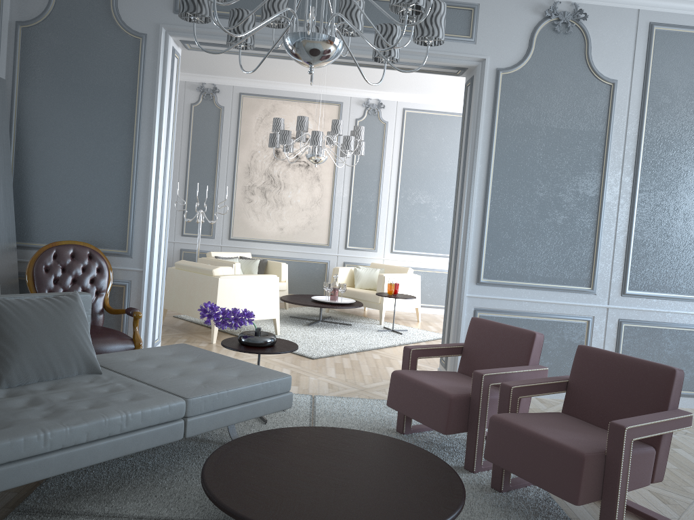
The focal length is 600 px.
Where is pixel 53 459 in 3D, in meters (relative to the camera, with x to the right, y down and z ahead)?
(-0.91, 0.65, 1.87)

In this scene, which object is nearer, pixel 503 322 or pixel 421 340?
pixel 503 322

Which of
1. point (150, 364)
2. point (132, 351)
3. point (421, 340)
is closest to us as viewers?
point (150, 364)

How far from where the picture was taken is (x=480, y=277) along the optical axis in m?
4.02

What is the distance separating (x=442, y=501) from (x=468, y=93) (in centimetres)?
299

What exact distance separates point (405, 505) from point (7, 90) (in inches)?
141

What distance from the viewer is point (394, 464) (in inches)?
84.1

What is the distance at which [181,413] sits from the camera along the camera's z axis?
2.25 meters

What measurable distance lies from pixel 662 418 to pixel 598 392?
0.36 m

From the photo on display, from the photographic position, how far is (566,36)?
399 cm

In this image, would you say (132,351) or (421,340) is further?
(421,340)

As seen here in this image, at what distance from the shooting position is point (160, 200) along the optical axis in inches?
156

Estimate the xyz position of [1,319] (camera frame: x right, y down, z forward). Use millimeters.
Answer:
(-1302, 263, 2262)

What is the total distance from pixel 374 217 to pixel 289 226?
1080mm

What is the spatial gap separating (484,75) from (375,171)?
3.68 meters

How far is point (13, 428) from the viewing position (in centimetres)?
183

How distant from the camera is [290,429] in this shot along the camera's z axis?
2.40m

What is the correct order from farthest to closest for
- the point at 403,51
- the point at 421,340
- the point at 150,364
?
1. the point at 421,340
2. the point at 403,51
3. the point at 150,364

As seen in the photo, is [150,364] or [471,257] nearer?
[150,364]

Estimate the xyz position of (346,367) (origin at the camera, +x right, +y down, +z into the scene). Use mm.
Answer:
(-3, 886, 4491)

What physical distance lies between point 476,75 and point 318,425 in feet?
8.07

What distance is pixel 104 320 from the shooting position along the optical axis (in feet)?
12.9

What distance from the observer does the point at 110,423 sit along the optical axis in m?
2.01
